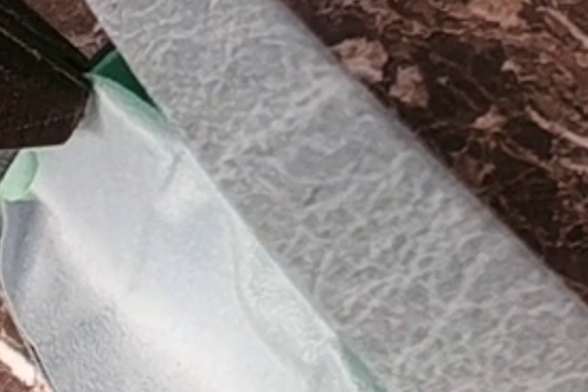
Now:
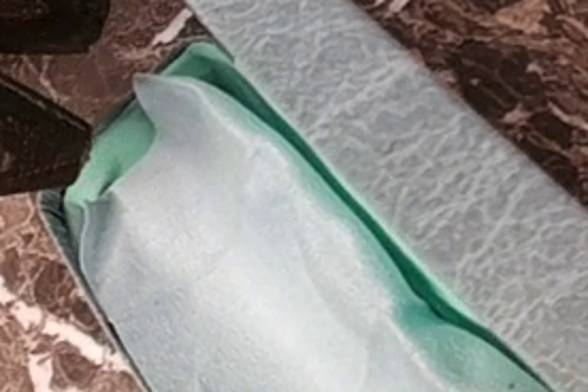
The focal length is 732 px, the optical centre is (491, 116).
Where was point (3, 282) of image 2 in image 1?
out of view
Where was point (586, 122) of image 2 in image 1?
[569, 130]
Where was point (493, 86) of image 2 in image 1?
[464, 85]
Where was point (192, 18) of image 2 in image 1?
hidden
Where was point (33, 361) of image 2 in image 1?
out of view
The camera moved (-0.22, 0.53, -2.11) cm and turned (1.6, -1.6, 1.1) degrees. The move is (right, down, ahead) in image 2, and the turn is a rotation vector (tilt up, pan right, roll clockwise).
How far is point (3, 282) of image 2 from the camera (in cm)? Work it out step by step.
Match in image 1: out of view, so can't triangulate
Estimated depth ≈ 17.8 cm
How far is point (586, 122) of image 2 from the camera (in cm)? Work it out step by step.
Match in image 1: (569, 130)
Lens distortion: small
Without the rotation = (569, 130) rotated by (-1.6, 1.6, -1.1) degrees = (590, 149)
Shift in y = 149 - 122 = 27 px
Pixels from centre = 149 - 116 = 33 px
Depth = (focal length * move down - pixels from centre * move ahead) / shift = (732 * 0.53 - 33 * (-2.11)) / 27 = (387.96 - (-69.63)) / 27 = 457.59 / 27 = 16.9 cm
